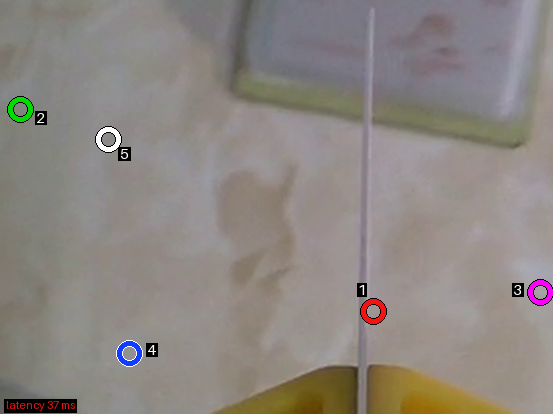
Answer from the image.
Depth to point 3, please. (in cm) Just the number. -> 26.5
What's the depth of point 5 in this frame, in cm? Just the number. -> 28.3
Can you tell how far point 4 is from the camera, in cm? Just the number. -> 27.6
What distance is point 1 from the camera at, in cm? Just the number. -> 27.0
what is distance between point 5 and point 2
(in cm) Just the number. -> 3.4
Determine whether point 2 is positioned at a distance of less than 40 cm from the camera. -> yes
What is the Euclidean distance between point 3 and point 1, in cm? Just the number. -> 5.8
